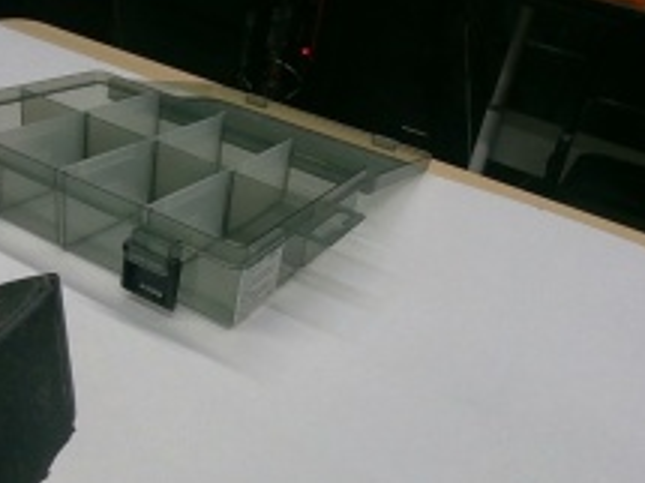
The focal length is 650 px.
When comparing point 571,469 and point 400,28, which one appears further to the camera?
point 400,28

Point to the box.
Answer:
[148, 184]

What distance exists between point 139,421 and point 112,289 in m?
0.08

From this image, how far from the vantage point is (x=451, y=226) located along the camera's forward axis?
41.9 cm

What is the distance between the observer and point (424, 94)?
1919 mm

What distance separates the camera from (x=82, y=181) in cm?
28.0

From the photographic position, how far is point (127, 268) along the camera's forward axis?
277 mm

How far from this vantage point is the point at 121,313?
0.28 m

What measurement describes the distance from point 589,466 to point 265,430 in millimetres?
125

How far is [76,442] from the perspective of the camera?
214mm

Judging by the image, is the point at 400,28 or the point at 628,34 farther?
the point at 400,28

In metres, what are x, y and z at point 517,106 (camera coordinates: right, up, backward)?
(0.531, 0.366, -1.775)

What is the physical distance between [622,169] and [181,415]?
4.436 ft

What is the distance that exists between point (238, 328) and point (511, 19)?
1.67 meters

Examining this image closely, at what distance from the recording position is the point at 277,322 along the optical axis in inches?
11.60

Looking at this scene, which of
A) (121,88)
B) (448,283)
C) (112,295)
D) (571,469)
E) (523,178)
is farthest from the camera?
(523,178)

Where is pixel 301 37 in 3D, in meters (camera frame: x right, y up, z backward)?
(-0.062, 0.619, -1.998)

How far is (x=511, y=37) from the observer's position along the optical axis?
5.629 ft
